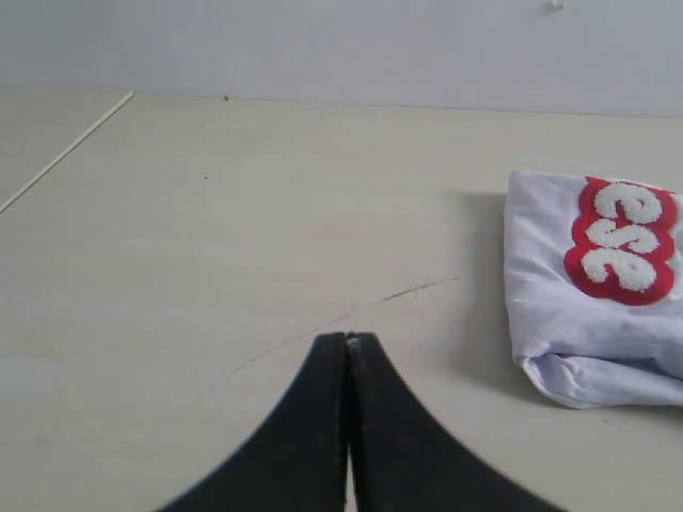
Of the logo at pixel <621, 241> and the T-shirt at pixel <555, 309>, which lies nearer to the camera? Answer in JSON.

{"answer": "T-shirt"}

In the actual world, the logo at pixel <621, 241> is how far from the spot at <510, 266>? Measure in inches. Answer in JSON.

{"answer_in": 3}

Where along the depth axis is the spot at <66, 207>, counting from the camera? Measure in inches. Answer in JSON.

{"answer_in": 19}

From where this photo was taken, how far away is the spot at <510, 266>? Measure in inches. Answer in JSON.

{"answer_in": 15}

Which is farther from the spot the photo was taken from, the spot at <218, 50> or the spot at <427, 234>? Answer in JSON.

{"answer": "spot at <218, 50>"}

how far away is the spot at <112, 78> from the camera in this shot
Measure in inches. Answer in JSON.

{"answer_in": 28}

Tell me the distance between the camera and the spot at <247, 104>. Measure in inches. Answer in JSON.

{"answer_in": 27}

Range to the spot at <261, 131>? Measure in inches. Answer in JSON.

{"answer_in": 24}

